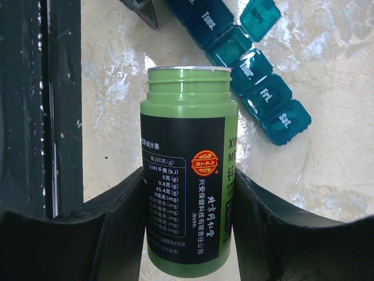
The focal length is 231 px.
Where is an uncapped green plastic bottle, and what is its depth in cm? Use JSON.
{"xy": [187, 175], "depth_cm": 10.1}
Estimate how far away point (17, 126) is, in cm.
24.1
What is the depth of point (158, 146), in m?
0.101
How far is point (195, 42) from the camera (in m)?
0.230
